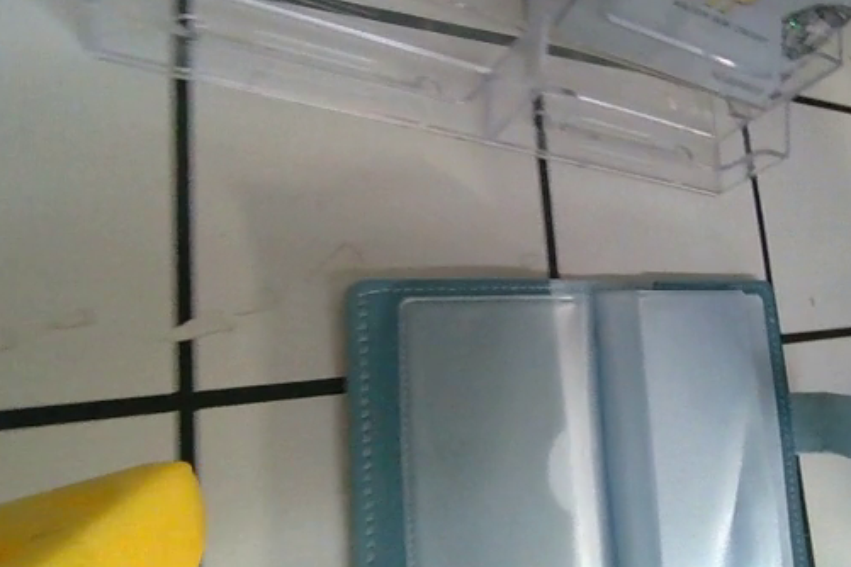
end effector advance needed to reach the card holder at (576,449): 7.2 cm.
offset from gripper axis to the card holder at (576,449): 1.3 cm right, then 5.7 cm down.
